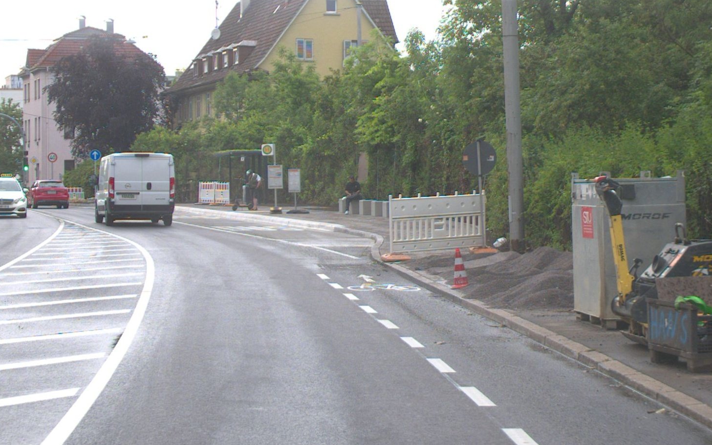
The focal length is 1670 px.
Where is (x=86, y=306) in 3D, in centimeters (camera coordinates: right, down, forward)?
(-316, 98, 1958)

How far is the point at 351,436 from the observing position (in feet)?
32.2

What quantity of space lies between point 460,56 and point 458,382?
3314 cm

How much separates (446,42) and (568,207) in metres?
27.5

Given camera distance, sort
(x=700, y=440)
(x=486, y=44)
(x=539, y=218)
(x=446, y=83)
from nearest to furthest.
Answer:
(x=700, y=440) → (x=539, y=218) → (x=486, y=44) → (x=446, y=83)

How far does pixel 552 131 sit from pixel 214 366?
1706 centimetres

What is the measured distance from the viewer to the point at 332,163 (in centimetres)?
7570

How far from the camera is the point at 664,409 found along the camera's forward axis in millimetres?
11224

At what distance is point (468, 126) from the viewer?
51.3m

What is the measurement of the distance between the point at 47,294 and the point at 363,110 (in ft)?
148

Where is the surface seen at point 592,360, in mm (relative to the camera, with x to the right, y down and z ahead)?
(1949, 1129, 13833)

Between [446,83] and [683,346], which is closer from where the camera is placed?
[683,346]

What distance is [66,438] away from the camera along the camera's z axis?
378 inches

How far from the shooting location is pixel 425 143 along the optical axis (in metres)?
56.7

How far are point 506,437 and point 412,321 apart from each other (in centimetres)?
825

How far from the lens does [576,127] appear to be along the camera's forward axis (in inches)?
1136

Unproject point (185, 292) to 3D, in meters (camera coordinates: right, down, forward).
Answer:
(-2.18, 0.90, 21.47)

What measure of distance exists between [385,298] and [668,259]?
6364 mm

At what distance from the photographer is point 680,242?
15.5 m

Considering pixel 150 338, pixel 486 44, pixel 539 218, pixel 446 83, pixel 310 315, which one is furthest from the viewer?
pixel 446 83

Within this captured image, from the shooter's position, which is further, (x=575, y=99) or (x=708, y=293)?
(x=575, y=99)

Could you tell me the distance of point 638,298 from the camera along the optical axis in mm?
13864
